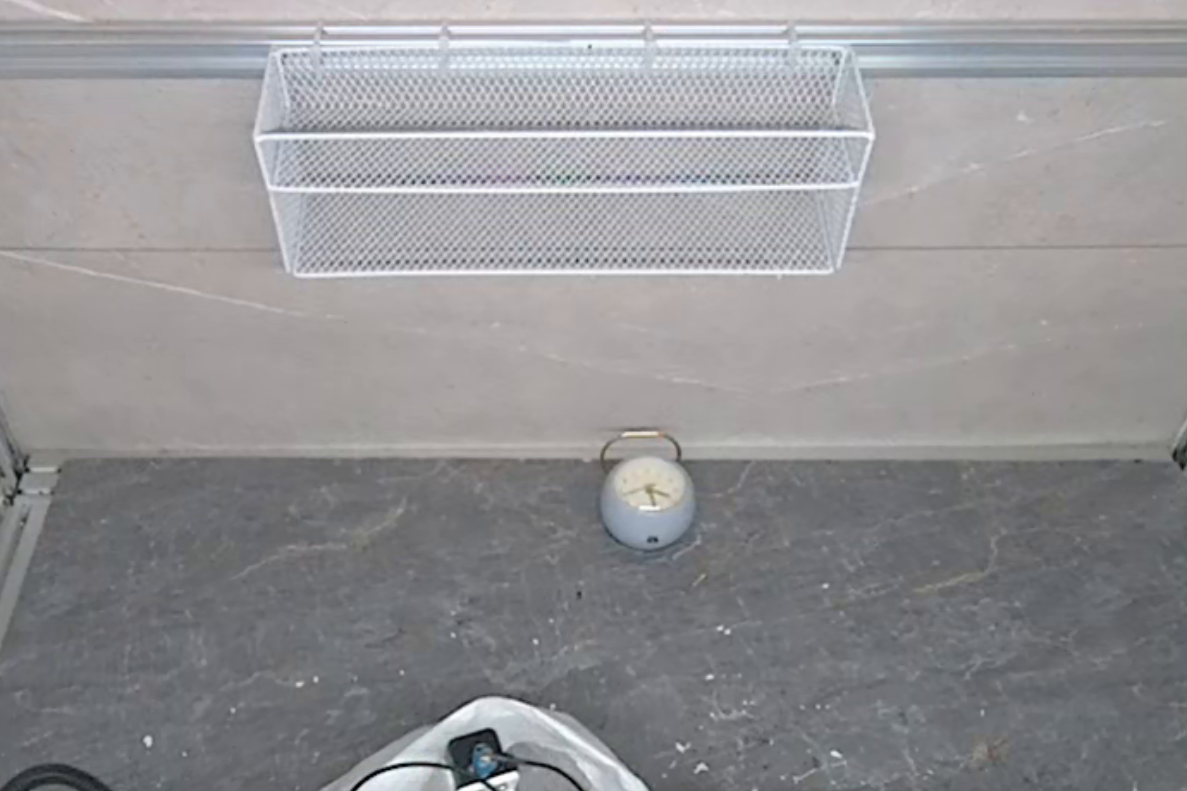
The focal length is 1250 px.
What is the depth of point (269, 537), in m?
1.167
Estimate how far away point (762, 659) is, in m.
1.081
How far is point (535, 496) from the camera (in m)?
1.203
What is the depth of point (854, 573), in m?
1.144
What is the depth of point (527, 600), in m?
1.118
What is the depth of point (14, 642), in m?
1.096
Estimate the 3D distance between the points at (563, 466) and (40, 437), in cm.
52.2
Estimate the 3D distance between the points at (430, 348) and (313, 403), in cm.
13.5
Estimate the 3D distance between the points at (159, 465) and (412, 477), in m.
0.249
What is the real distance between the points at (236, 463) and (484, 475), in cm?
24.4
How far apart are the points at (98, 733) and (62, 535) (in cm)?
23.5
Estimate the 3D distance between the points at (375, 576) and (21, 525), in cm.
36.1
